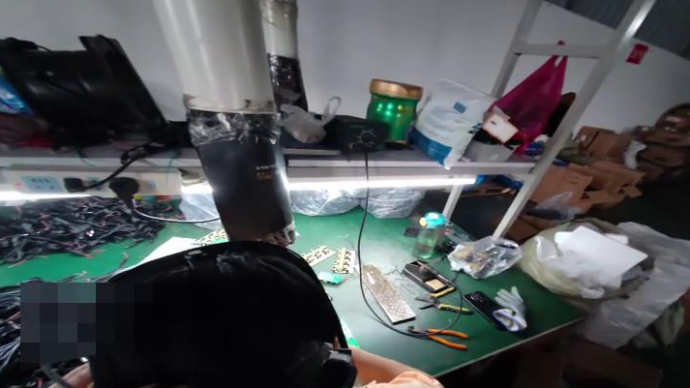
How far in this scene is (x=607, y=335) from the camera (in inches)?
42.73

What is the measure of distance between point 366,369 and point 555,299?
0.79m

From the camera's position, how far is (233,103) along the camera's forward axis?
0.47 metres

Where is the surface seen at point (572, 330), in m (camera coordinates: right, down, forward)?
(1.232, 0.969, 1.315)

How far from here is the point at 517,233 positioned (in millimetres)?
2201

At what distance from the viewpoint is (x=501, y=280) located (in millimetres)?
937

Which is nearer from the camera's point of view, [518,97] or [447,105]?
[447,105]

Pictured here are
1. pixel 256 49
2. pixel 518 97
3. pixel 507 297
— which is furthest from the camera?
pixel 518 97

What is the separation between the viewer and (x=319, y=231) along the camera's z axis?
1243mm

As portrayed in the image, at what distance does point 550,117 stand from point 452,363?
3.088 ft

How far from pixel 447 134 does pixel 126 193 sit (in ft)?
2.12

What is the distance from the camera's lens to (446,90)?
0.77 metres

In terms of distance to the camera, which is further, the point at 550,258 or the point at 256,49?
the point at 550,258

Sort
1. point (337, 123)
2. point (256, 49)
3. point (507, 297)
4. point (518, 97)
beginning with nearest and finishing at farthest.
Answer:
point (256, 49) → point (337, 123) → point (507, 297) → point (518, 97)

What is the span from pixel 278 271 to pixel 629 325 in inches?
65.38

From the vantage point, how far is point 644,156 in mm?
5223

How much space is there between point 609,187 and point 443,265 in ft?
12.25

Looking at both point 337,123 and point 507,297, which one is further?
point 507,297

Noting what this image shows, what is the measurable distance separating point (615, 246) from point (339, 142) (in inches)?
33.56

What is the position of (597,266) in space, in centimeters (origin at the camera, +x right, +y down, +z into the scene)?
(75.6, 27.5, 76.2)

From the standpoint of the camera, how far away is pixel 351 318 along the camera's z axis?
751mm

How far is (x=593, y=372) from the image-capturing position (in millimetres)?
1087

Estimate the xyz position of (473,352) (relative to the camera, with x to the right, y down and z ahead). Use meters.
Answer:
(0.307, 0.509, 0.620)
